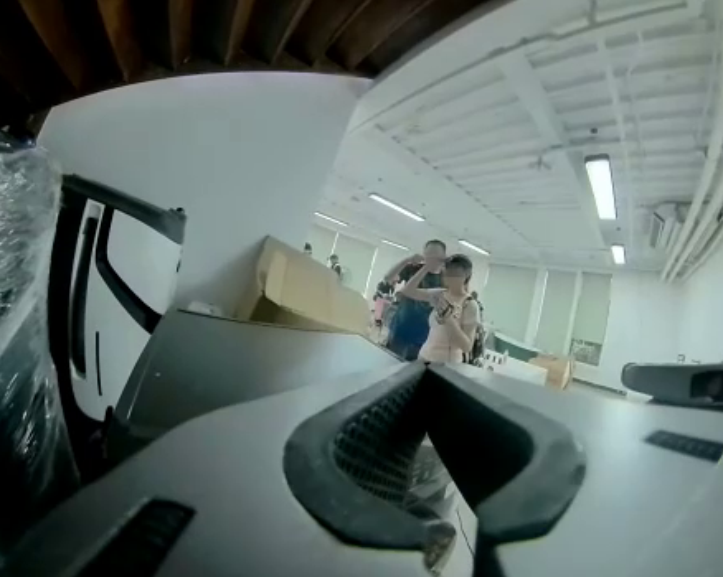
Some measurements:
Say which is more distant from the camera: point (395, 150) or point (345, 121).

Point (395, 150) is the more distant one.

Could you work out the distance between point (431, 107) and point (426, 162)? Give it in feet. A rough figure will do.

Estimated: 3 ft.

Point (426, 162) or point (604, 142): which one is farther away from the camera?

Point (426, 162) is deeper.

